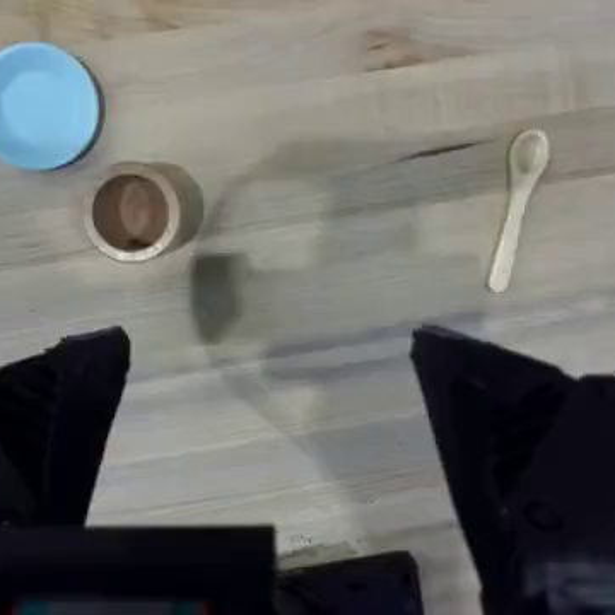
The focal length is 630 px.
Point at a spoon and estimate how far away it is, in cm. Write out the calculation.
Pixel: (515, 209)
Endpoints: (507, 288), (532, 129)
Span in pixels = sqrt((532 - 507)**2 + (288 - 129)**2) = 161 px
Actual span ~ 10.7 cm
Depth = focal length * actual span / span in pixels = 630 * 10.7 / 161 = 41.9 cm
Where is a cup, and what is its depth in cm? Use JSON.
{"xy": [132, 212], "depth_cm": 38.3}
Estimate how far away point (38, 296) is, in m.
0.421
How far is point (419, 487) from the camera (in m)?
0.446
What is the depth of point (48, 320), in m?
0.423
